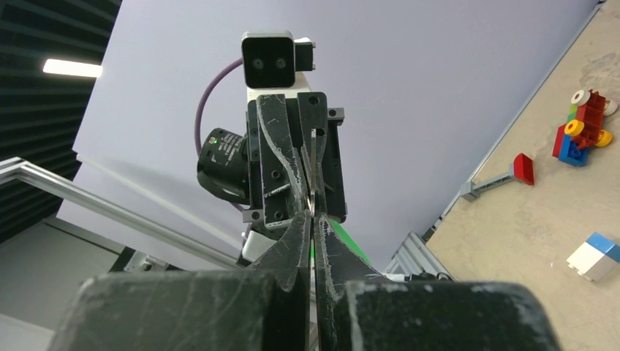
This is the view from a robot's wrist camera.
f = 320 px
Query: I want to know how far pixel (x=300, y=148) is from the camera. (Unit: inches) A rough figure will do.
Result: 9
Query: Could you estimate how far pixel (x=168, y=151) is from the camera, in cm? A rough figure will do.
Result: 82
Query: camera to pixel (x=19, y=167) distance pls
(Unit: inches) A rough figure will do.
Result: 26
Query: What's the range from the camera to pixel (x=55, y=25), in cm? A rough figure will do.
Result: 259
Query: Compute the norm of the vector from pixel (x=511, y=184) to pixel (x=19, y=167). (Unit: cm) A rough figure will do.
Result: 104
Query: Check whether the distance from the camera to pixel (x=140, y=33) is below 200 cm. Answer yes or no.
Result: Yes
